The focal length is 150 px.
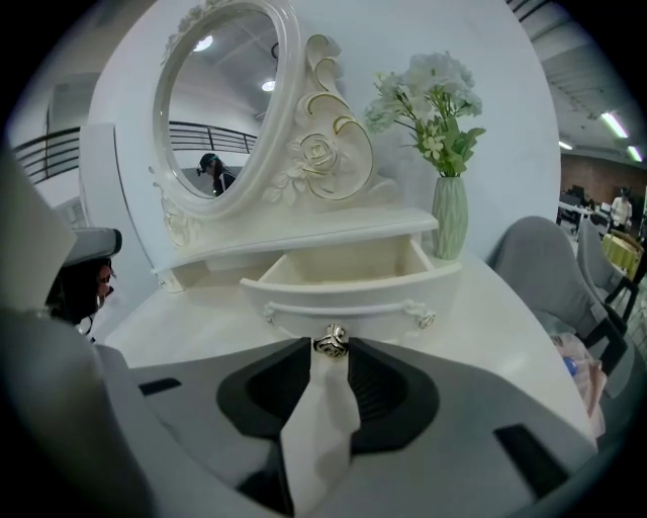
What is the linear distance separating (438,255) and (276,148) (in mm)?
327

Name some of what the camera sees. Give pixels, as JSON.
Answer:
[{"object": "small cream drawer", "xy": [344, 279]}, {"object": "metal knob", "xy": [330, 342]}]

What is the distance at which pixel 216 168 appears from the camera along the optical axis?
0.307 meters

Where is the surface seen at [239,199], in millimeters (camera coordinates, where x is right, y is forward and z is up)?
(-180, 282, 127)

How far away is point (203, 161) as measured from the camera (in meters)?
0.305

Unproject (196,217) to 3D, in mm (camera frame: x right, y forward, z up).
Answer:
(-345, 331, 117)

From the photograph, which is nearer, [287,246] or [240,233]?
[287,246]

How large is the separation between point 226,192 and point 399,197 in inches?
13.41

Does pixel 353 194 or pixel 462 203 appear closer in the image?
pixel 462 203

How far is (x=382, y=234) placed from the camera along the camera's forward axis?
0.449 ft

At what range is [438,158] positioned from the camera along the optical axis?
13.8cm

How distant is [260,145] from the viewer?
218 mm

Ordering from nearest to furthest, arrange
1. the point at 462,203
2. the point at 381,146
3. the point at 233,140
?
the point at 462,203
the point at 381,146
the point at 233,140

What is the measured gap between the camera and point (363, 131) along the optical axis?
186mm

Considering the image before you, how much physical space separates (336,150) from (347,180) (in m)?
0.051

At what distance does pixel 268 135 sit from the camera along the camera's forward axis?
20.9 cm

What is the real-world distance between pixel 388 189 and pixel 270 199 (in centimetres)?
21.7

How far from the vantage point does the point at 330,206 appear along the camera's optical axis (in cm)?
25.9
